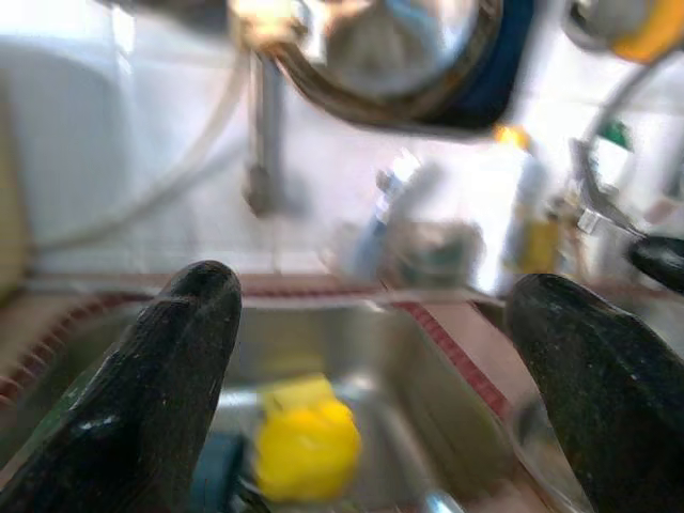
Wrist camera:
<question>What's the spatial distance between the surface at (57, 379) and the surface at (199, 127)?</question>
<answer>~12.8 inches</answer>
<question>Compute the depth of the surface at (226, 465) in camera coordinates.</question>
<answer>~15.8 inches</answer>
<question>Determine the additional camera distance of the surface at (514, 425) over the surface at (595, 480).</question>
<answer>~9.3 inches</answer>
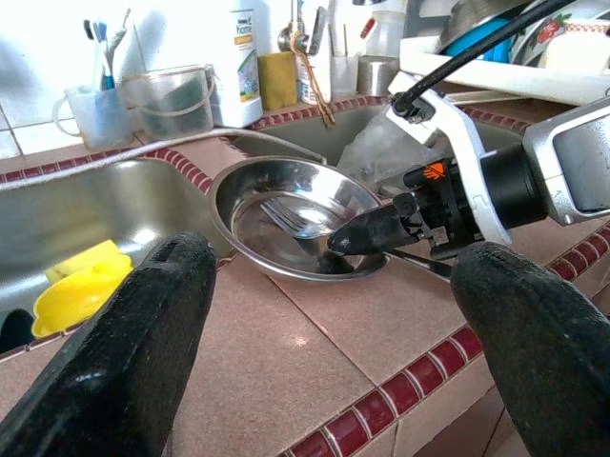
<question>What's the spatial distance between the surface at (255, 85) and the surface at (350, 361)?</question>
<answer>~19.7 inches</answer>
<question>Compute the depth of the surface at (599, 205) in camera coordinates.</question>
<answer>~7.4 inches</answer>
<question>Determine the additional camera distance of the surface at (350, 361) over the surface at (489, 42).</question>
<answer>~1.9 inches</answer>
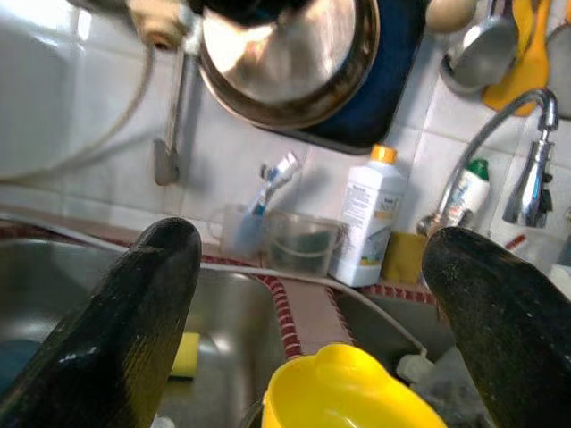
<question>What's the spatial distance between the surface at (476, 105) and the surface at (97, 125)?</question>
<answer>~25.5 inches</answer>
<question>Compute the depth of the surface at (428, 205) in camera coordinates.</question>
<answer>~26.3 inches</answer>
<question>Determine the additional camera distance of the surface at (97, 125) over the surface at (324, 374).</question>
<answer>~12.4 inches</answer>
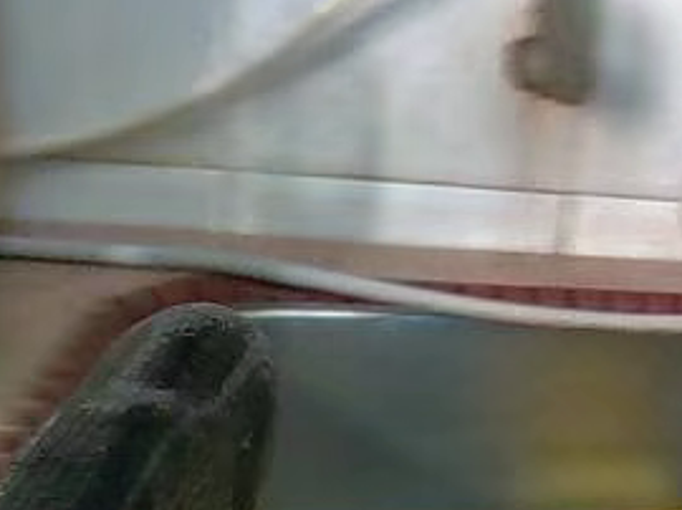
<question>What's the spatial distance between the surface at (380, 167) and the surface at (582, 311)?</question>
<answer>~5.7 inches</answer>
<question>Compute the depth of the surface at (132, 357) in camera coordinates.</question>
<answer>~3.5 inches</answer>
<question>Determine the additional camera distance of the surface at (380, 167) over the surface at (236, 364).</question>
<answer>~18.9 inches</answer>
